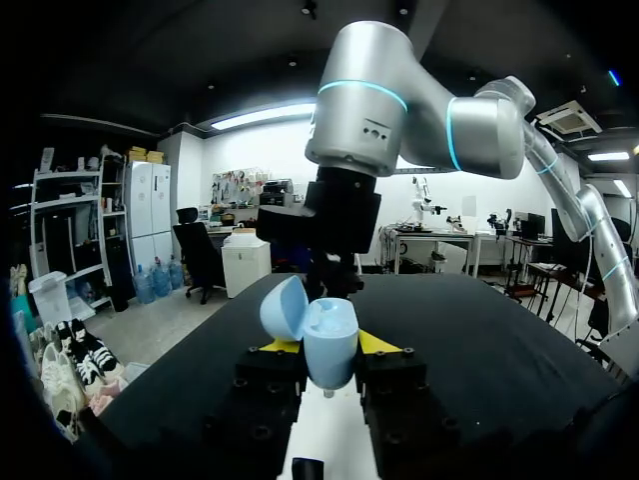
The camera's distance to point (x=174, y=289) comes out to 8ft.
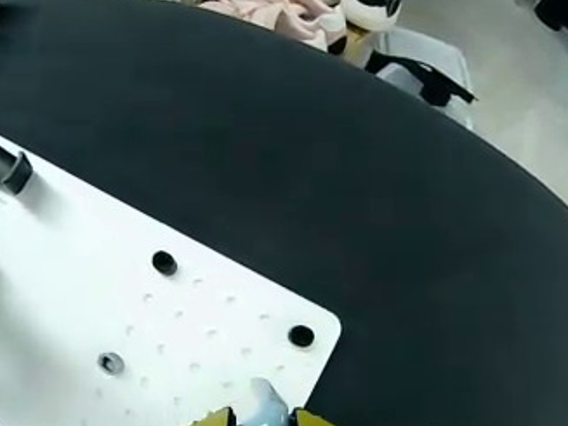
The camera's distance to point (x=311, y=2) comes out to 2ft.
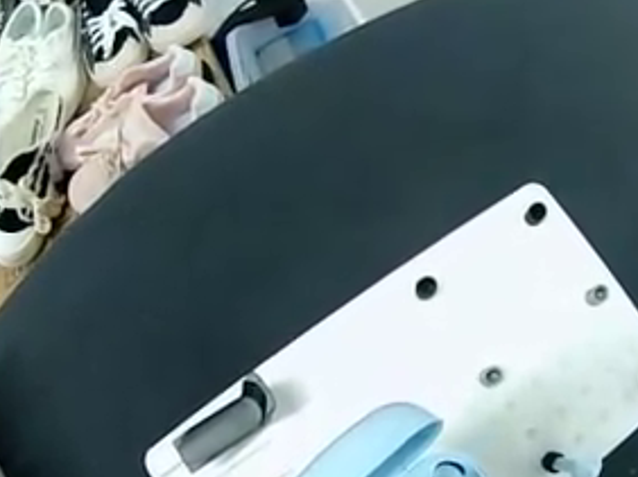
The camera's distance to point (x=297, y=179) comes out to 1ft.
